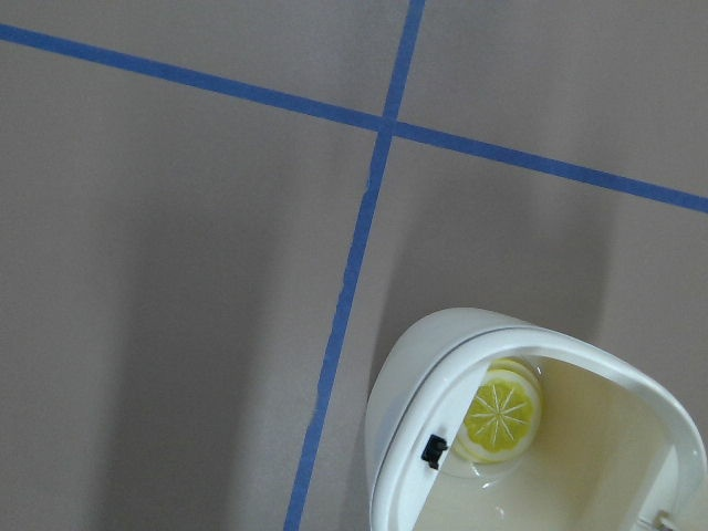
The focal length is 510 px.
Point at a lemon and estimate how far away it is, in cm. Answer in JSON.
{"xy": [501, 412], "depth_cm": 33.8}
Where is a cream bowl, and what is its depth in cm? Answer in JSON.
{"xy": [586, 431], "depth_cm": 30.8}
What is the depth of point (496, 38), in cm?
34.4
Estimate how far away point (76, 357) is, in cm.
34.0
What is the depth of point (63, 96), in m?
0.332
